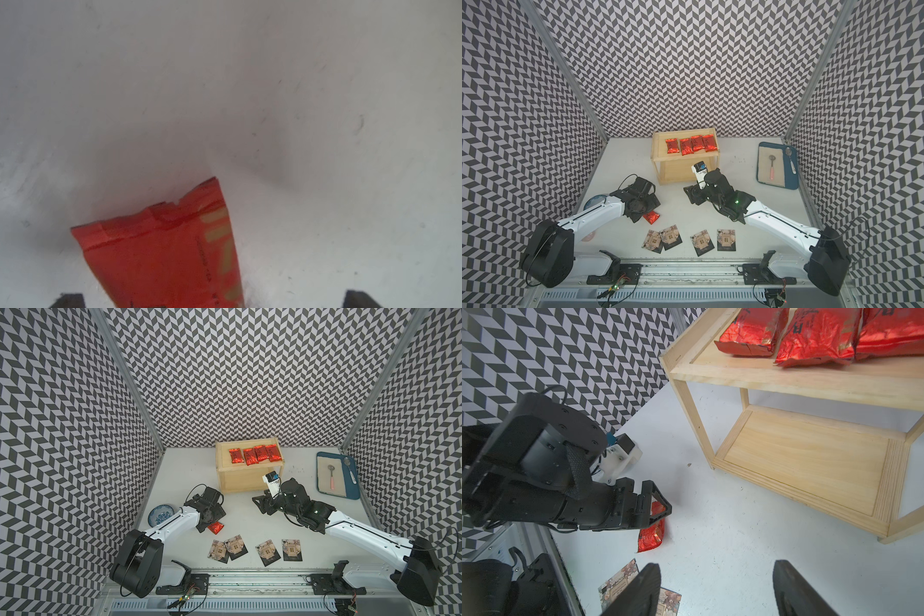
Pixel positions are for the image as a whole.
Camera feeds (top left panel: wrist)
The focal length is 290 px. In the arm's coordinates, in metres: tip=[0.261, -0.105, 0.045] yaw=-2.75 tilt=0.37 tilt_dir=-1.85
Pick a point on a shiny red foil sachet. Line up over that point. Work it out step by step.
Shiny red foil sachet: pixel (164, 276)
Spot straight below the gripper: (191, 274)
Offset right in the image ≈ -0.010 m
Offset up in the image ≈ -0.001 m
Image right, in the arm's axes = (cos(yaw), sin(yaw)) = (cos(-2.75), sin(-2.75)) = (-0.924, -0.382)
Image up, in the arm's axes = (-sin(yaw), cos(yaw)) = (0.382, -0.924)
Move = offset right × image right + offset up × image up = -0.010 × (-0.924, -0.382) + (-0.001) × (0.382, -0.924) = (0.009, 0.005) m
New position = tip + move = (0.261, -0.105) + (0.009, 0.005) = (0.270, -0.100) m
Length of the move = √(0.009² + 0.005²) = 0.010 m
Lined up to begin with (within 0.02 m)? 0.010 < 0.02, so yes
